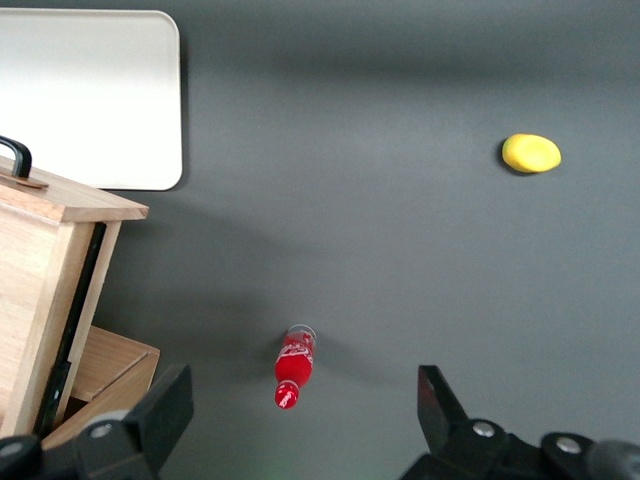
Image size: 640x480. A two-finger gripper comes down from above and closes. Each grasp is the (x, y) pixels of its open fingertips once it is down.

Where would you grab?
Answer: [[261, 383], [315, 381]]

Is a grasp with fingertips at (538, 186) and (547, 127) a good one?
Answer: Yes

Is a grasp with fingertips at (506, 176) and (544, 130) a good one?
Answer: Yes

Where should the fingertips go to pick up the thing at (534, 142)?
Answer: [[525, 178], [531, 130]]

